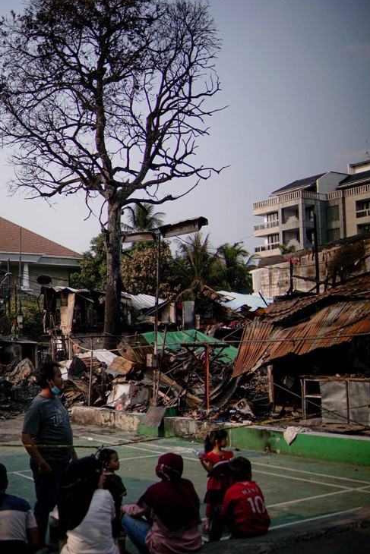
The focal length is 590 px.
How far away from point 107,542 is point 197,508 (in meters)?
1.03

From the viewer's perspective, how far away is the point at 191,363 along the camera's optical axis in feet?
60.9

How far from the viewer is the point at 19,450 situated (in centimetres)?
1412

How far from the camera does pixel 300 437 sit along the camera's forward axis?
1221cm

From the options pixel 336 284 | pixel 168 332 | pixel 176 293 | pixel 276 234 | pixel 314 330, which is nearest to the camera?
pixel 314 330

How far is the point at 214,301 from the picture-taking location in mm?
30270

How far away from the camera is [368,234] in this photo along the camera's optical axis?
92.1 ft

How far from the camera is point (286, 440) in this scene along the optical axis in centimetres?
1254

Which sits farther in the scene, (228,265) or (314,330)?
(228,265)

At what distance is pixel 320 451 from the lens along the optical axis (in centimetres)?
1177

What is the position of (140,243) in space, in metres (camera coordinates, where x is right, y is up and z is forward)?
(-3.15, 2.41, 41.90)

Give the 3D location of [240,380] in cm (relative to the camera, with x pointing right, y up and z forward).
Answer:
(157, -295, 1676)

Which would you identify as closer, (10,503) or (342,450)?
(10,503)

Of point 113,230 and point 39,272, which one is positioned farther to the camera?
point 39,272

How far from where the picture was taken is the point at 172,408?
55.0 feet

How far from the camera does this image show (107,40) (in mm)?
26828

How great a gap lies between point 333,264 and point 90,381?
1367 cm

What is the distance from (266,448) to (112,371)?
984cm

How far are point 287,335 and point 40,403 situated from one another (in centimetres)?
966

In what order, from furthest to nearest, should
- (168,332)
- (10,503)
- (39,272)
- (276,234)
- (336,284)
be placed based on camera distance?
1. (276,234)
2. (39,272)
3. (168,332)
4. (336,284)
5. (10,503)

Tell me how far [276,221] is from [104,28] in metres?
35.3

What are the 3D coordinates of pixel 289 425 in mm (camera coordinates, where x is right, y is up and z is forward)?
(2473, -3531, 14045)

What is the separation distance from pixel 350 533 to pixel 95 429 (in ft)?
43.0
